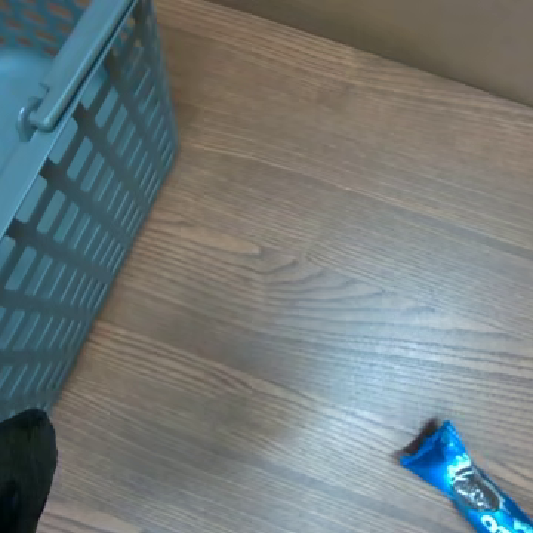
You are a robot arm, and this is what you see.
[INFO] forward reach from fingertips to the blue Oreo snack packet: 23.8 cm
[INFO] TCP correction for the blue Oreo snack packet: right by 12.5 cm / down by 27.4 cm
